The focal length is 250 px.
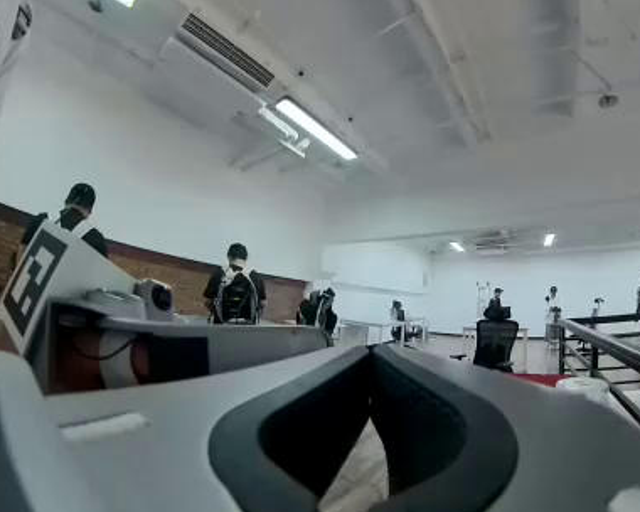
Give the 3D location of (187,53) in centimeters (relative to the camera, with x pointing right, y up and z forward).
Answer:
(-105.7, 144.0, 148.3)

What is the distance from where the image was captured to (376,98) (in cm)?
238.0

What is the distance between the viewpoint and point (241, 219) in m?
3.377

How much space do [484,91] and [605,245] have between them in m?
4.886

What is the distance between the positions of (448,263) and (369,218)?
3199 millimetres

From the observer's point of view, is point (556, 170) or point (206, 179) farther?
point (206, 179)

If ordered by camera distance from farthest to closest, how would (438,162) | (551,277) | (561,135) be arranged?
(551,277), (438,162), (561,135)

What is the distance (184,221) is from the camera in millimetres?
2888

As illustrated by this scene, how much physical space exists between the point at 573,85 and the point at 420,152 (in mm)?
2106

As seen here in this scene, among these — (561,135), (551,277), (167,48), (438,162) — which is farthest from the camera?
(551,277)

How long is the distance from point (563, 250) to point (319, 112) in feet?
19.212

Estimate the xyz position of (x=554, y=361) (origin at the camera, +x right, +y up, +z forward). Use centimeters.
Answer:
(389.5, -199.2, 310.0)

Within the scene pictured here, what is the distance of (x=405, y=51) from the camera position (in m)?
1.750

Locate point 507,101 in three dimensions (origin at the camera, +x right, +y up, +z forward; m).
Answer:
(2.073, 1.735, 2.027)

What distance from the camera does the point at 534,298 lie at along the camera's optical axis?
4442 mm

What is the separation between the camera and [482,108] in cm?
207.1

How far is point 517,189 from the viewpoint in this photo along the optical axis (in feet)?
7.480

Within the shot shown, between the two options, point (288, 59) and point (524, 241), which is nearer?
point (288, 59)

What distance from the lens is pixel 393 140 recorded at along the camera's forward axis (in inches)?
115.48

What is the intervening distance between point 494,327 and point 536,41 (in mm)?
2855

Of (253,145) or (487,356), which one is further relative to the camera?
(253,145)

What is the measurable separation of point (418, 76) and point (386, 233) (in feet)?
6.878

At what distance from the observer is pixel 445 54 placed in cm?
153.6
